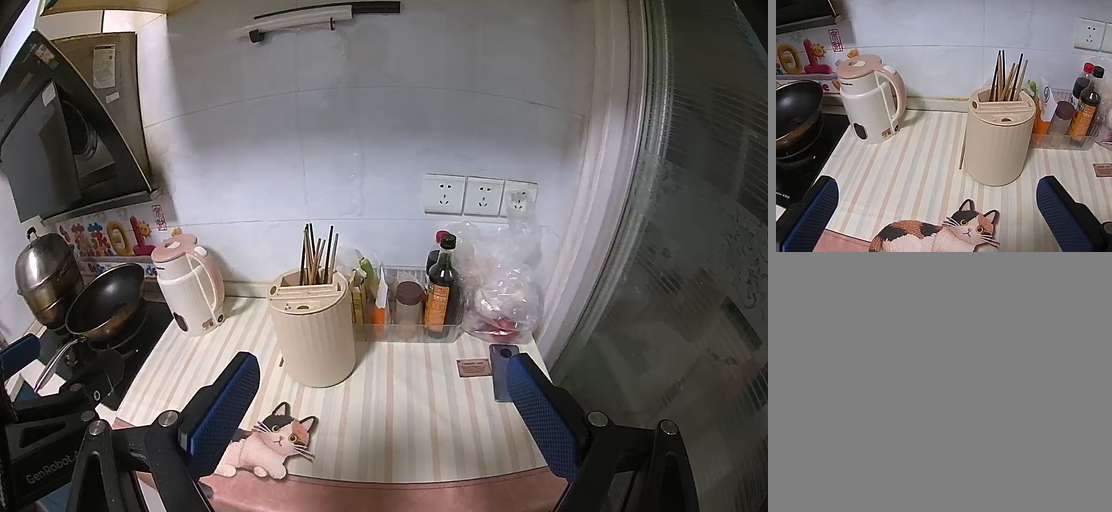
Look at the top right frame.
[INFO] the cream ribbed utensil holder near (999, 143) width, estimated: 14 cm
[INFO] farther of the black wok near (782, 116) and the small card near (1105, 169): The black wok
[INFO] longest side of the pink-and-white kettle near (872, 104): 26 cm
